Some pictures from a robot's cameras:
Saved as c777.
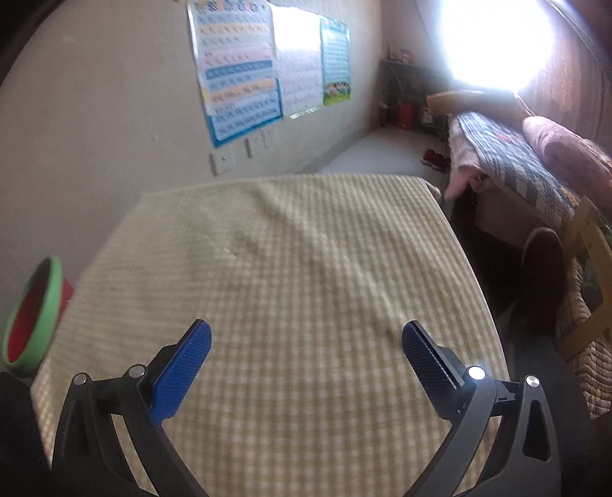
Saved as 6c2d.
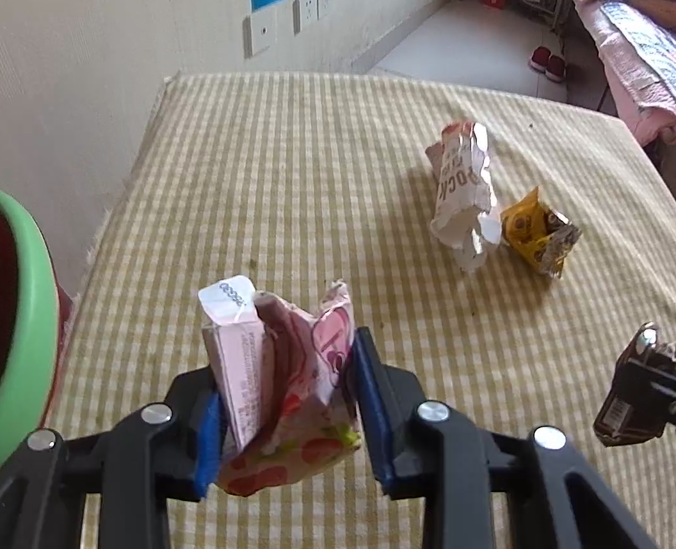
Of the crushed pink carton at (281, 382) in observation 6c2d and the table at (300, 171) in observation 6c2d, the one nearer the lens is the crushed pink carton.
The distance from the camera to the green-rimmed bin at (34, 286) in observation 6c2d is 17.7 cm.
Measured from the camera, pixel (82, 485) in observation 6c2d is 6.2 cm away.
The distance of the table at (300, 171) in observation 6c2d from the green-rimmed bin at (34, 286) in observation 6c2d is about 20.0 cm.
